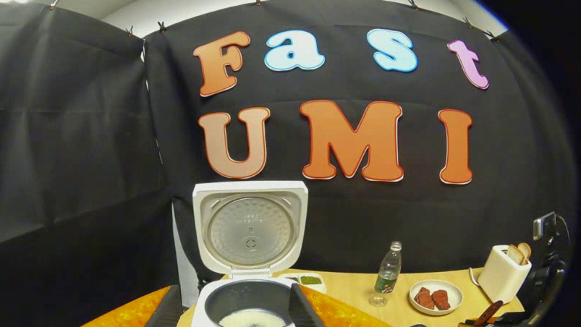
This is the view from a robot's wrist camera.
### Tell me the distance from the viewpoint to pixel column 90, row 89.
Roughly 60.1 cm.

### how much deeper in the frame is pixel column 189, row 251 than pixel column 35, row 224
Roughly 74.3 cm.

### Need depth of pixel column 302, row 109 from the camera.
Roughly 81.8 cm.

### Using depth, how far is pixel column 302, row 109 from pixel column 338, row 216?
Roughly 44.8 cm.

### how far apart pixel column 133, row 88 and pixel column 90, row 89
Roughly 30.0 cm.

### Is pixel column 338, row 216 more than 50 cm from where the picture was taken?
Yes.

